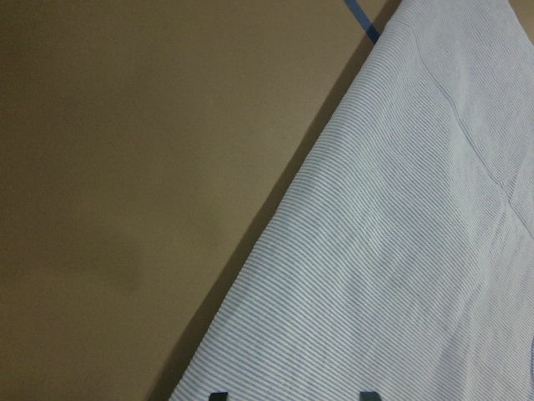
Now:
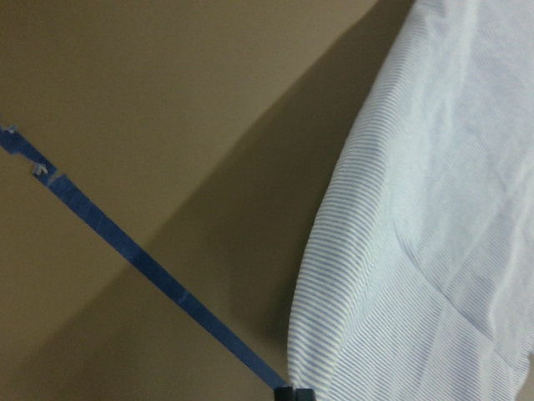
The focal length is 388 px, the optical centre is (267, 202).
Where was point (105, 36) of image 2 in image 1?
out of view
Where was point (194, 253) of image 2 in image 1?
out of view
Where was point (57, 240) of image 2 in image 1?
out of view
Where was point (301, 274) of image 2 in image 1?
out of view
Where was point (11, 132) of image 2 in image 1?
out of view
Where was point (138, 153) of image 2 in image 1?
out of view
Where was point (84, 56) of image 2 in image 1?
out of view
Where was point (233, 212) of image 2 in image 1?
out of view
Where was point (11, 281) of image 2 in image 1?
out of view
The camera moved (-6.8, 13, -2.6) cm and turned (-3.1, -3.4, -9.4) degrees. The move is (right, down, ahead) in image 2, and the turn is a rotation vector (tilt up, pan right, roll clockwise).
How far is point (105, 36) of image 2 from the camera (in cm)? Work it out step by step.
In image 1: out of view, so can't triangulate
Depth by eye ~ 19.6 cm
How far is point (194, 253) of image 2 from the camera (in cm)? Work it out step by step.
In image 1: out of view, so can't triangulate
Depth by eye ~ 22.9 cm
